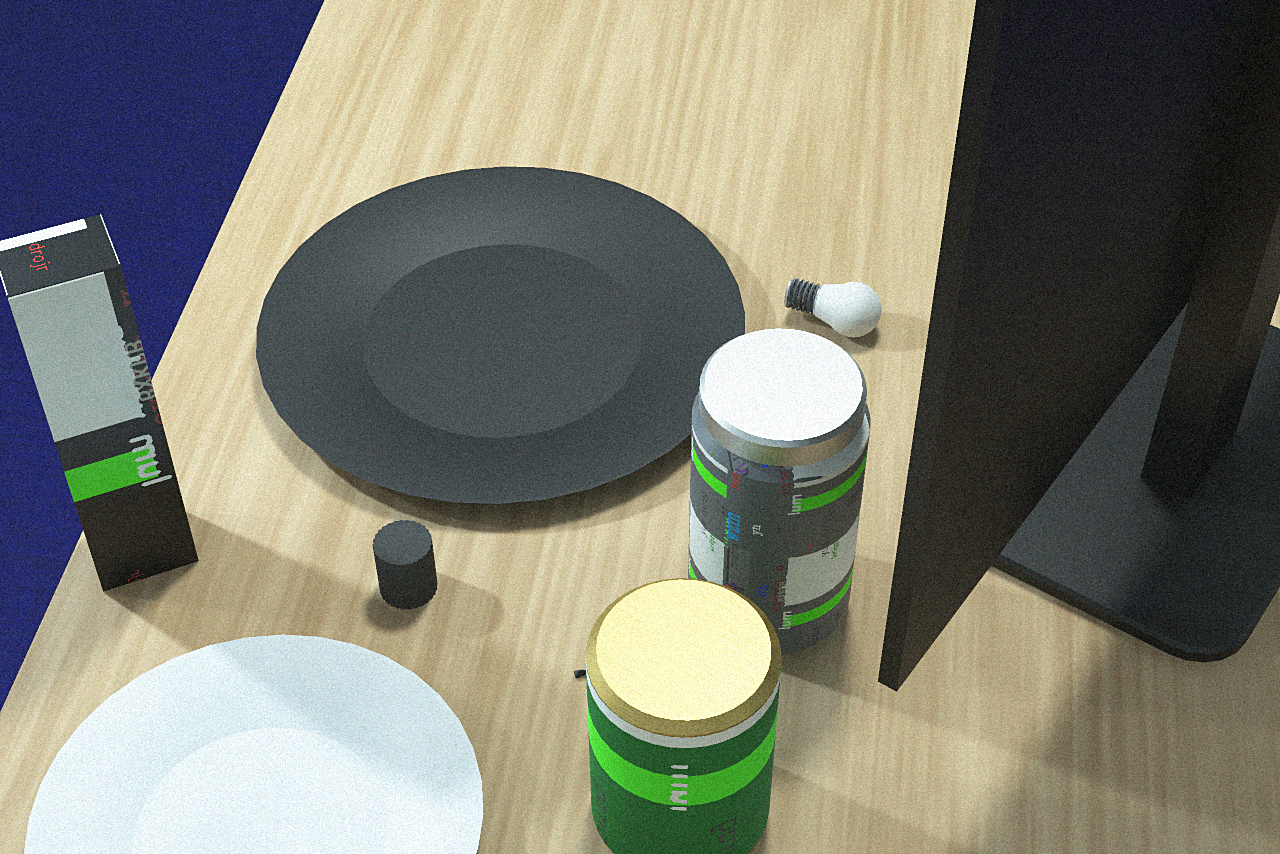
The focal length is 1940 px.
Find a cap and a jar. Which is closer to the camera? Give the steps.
Cap: pixel (405, 564), depth ≈ 85.9 cm
Jar: pixel (780, 478), depth ≈ 77.4 cm
Comparison: 77.4 < 85.9
Closer to the camera: jar
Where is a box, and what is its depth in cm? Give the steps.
Location: (98, 398)
Edges: (47, 418), (151, 384)
Span in the image = √((151 - 47)² + (418 - 384)²) = 109 px
Real span ≈ 4.5 cm
Distance from the camera = focal length × real span / span in the image = 1940 × 4.5 / 109 = 80.1 cm
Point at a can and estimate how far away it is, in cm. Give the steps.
Location: (682, 719)
Edges: (588, 716), (776, 716)
Span in the image = 776 - 588 = 188 px
Real span ≈ 7.1 cm
Distance from the camera = focal length × real span / span in the image = 1940 × 7.1 / 188 = 73.3 cm
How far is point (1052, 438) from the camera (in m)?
0.74
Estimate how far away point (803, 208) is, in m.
1.07
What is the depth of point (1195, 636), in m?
0.86
